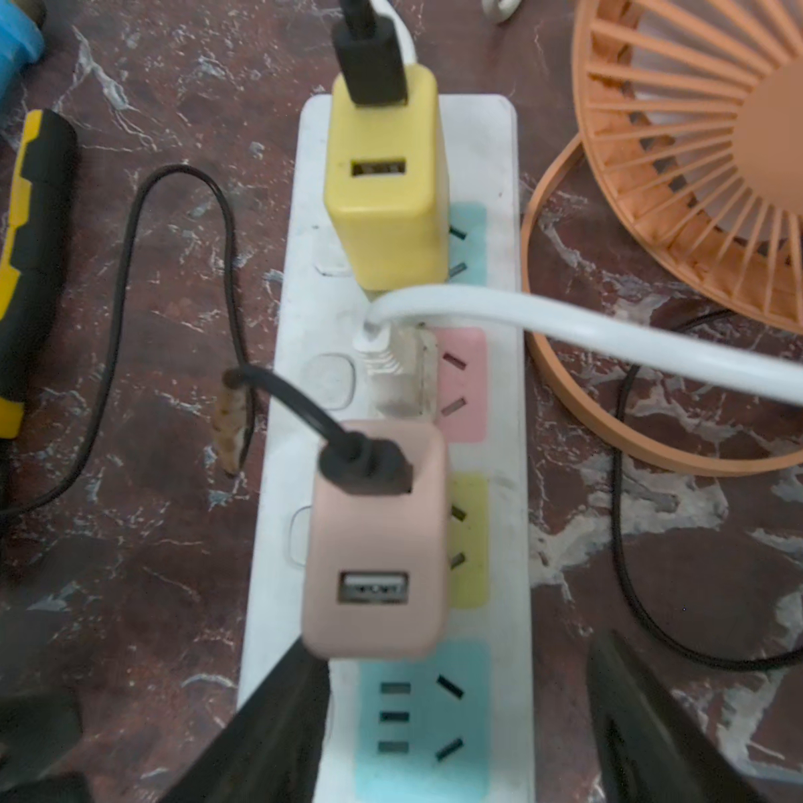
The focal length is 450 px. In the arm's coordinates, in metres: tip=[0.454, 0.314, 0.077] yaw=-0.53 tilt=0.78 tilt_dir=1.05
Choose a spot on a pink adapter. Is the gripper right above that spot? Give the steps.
Pink adapter: pixel (376, 550)
Spot straight below the gripper: (461, 632)
Error right in the picture ≈ -0.016 m
Error up in the picture ≈ 0.019 m
Picture right, in the arm's axes = (cos(yaw), sin(yaw)) = (cos(-0.53), sin(-0.53)) = (0.863, -0.506)
Picture up, in the arm's axes = (-sin(yaw), cos(yaw)) = (0.506, 0.863)
Move = error right · picture right + error up · picture up = -0.016 · (0.863, -0.506) + 0.019 · (0.506, 0.863) = (-0.004, 0.024) m
New position = tip + move = (0.454, 0.314) + (-0.004, 0.024) = (0.450, 0.338) m
Distance to move = √((-0.004)² + 0.024²) = 0.024 m
Lined up (within 0.02 m)? 0.024 ≥ 0.02, so no
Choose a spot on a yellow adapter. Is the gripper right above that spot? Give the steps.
Yellow adapter: pixel (386, 202)
Spot straight below the gripper: (461, 632)
Error right in the picture ≈ -0.017 m
Error up in the picture ≈ 0.087 m
Picture right, in the arm's axes = (cos(yaw), sin(yaw)) = (cos(-0.53), sin(-0.53)) = (0.863, -0.506)
Picture up, in the arm's axes = (-sin(yaw), cos(yaw)) = (0.506, 0.863)
Move = error right · picture right + error up · picture up = -0.017 · (0.863, -0.506) + 0.087 · (0.506, 0.863) = (0.029, 0.084) m
New position = tip + move = (0.454, 0.314) + (0.029, 0.084) = (0.483, 0.398) m
Distance to move = √(0.029² + 0.084²) = 0.089 m
Lined up (within 0.02 m)? 0.089 ≥ 0.02, so no
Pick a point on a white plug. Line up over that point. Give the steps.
White plug: pixel (393, 361)
Spot straight below the gripper: (461, 632)
Error right in the picture ≈ -0.017 m
Error up in the picture ≈ 0.058 m
Picture right, in the arm's axes = (cos(yaw), sin(yaw)) = (cos(-0.53), sin(-0.53)) = (0.863, -0.506)
Picture up, in the arm's axes = (-sin(yaw), cos(yaw)) = (0.506, 0.863)
Move = error right · picture right + error up · picture up = -0.017 · (0.863, -0.506) + 0.058 · (0.506, 0.863) = (0.015, 0.059) m
New position = tip + move = (0.454, 0.314) + (0.015, 0.059) = (0.469, 0.373) m
Distance to move = √(0.015² + 0.059²) = 0.061 m
Lined up before moving (within 0.02 m)? 0.061 ≥ 0.02, so no
